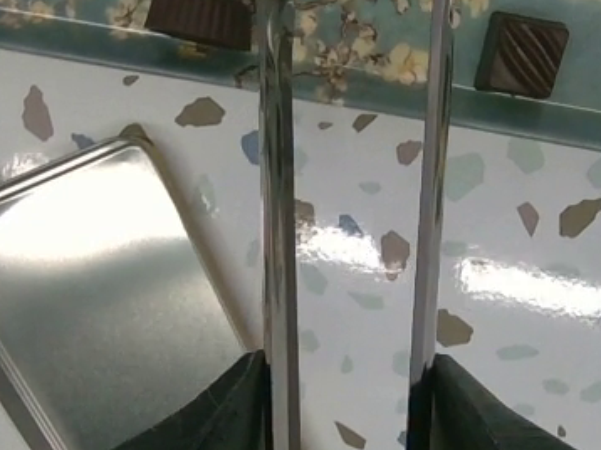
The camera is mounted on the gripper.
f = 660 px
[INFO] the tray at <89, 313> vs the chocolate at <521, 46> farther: The tray
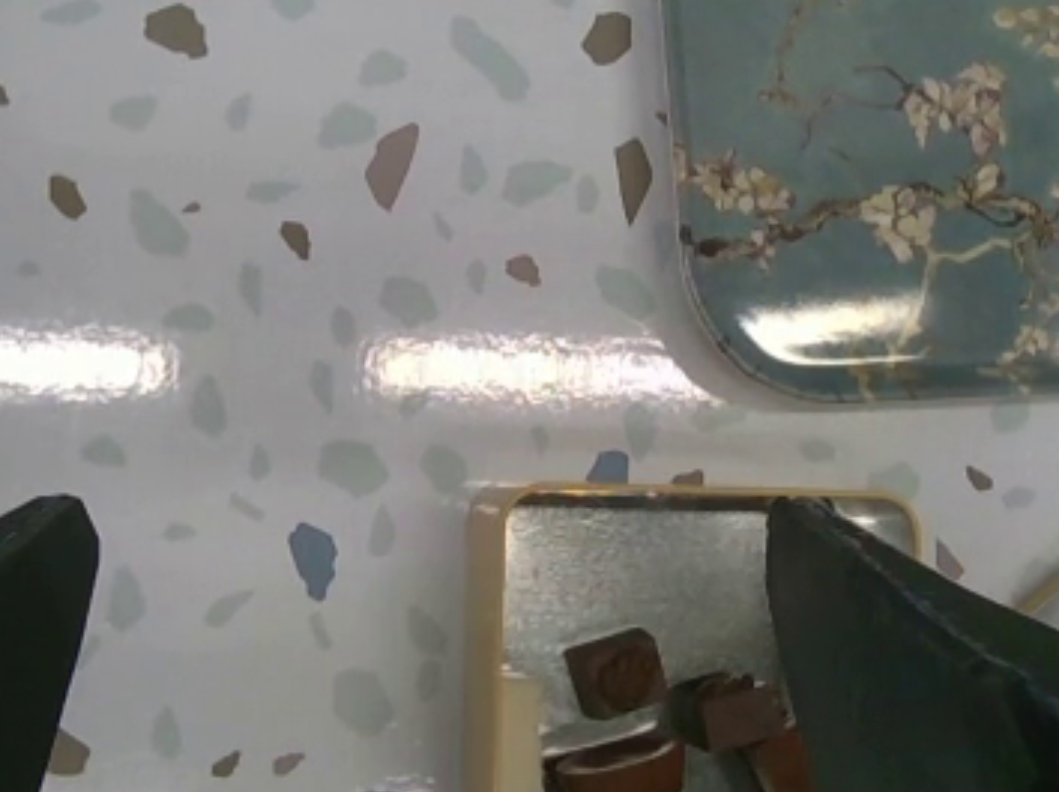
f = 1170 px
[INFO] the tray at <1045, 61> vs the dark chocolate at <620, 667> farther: The tray
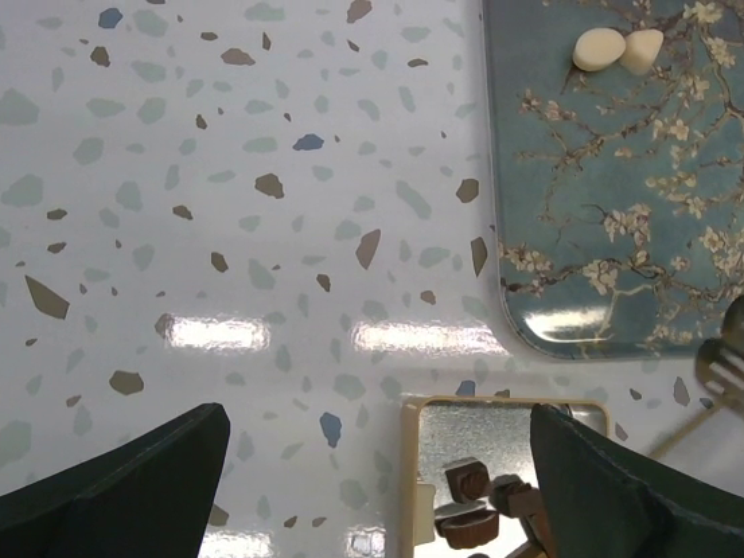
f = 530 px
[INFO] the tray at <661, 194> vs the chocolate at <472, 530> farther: The tray
